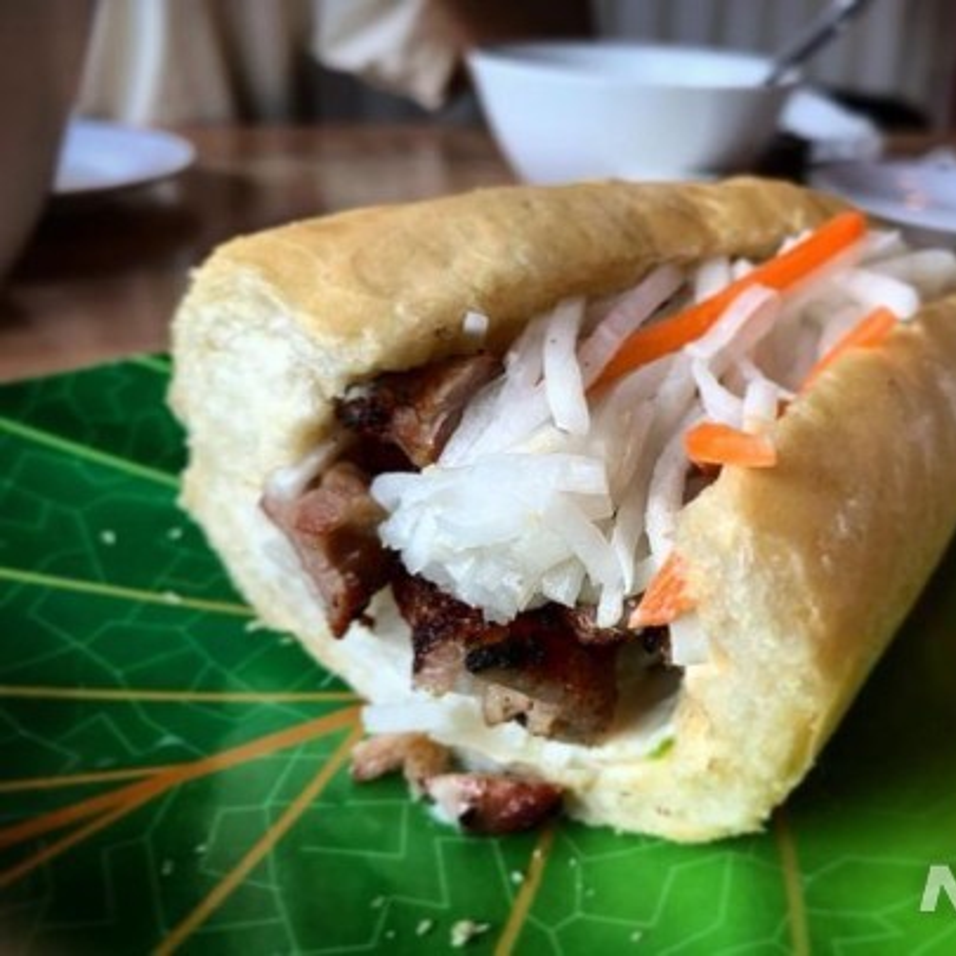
The physical length of the white ceramic bowl located at 626,109 comes to roughly 6.1 inches.
The distance between the lens and the white ceramic bowl located at 626,109 is 40.7 inches.
